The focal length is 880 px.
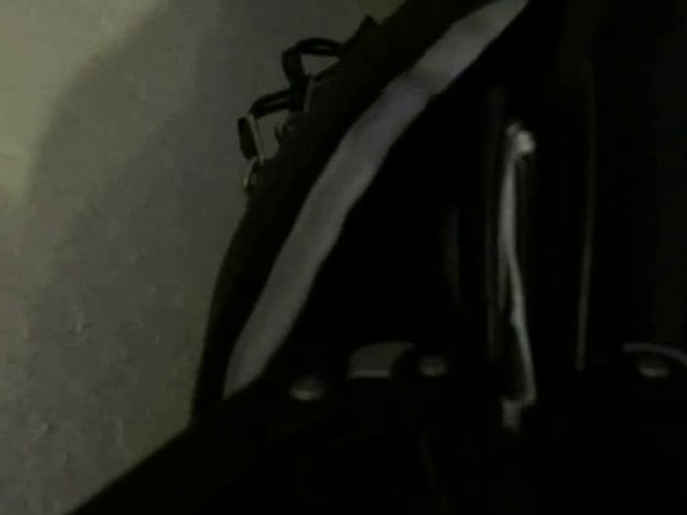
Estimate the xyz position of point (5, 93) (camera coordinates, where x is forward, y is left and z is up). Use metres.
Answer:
(0.265, 0.102, 0.050)

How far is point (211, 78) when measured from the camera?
1.097 ft

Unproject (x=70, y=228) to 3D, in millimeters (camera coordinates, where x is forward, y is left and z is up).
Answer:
(247, 77, 8)

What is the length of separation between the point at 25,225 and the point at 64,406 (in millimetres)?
56

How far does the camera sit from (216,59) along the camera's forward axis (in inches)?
13.48

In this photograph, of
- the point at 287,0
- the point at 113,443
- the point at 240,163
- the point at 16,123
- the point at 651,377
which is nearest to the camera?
the point at 651,377

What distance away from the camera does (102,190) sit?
0.265 metres

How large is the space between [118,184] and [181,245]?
27 mm

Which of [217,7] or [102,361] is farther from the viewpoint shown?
[217,7]

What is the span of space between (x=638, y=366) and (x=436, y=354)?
2.9 centimetres

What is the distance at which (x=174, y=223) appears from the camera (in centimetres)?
27.5

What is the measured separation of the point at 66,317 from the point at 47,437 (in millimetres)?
36

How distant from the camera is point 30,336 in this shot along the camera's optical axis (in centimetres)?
21.8

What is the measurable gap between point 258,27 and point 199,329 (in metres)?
0.169

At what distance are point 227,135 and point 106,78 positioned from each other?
4.7cm

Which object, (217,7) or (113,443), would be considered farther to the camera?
(217,7)

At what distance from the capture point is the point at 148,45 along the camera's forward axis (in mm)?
321

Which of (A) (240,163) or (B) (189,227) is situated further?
(A) (240,163)

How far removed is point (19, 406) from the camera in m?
0.205

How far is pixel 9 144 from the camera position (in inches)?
9.96

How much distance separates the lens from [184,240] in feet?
0.898

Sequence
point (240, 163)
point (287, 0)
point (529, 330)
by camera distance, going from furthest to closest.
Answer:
point (287, 0) → point (240, 163) → point (529, 330)

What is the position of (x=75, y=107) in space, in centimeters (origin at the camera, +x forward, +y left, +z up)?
(27.9, 8.5, 4.8)
